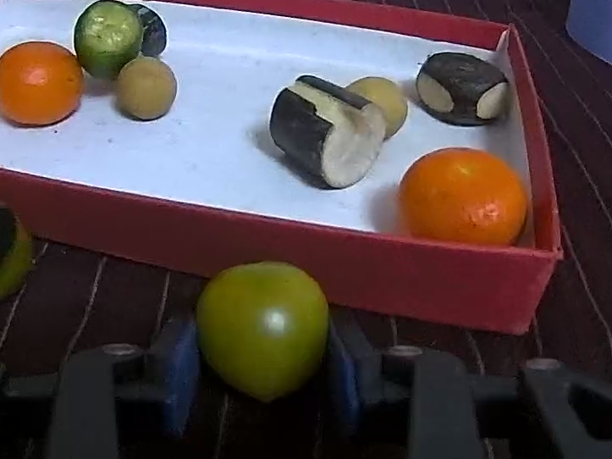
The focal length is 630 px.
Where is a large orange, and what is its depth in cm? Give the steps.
Location: (460, 194)
Opposite edges: (398, 190), (528, 200)
Size in the image = √((528 - 398)² + (200 - 190)²) = 130 px
Physical size ≈ 4.3 cm
Distance = focal length · physical size / size in the image = 630 · 4.3 / 130 = 20.8 cm
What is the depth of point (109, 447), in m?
0.068
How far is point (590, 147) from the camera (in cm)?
27.4
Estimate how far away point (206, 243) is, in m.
0.186
